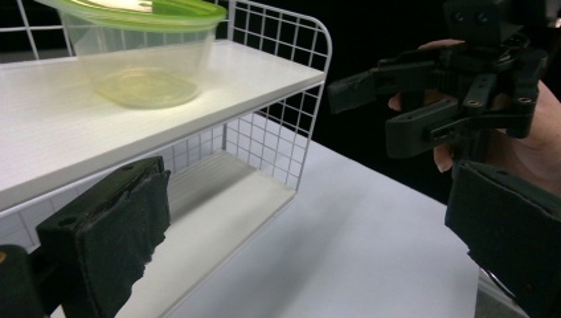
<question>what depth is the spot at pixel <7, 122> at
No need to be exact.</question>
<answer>159 millimeters</answer>
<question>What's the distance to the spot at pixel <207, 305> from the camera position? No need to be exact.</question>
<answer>292 millimeters</answer>
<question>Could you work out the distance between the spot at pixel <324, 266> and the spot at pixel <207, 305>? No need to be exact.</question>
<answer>144 millimeters</answer>
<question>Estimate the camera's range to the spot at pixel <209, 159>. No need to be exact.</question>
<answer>472 millimeters</answer>
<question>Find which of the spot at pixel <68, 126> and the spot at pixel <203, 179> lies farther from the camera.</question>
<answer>The spot at pixel <203, 179></answer>
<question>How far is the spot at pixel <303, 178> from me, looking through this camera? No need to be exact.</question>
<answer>496 millimeters</answer>
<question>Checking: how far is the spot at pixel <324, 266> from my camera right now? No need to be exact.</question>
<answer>353 millimeters</answer>
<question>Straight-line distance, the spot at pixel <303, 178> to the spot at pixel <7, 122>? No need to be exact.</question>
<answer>392 millimeters</answer>
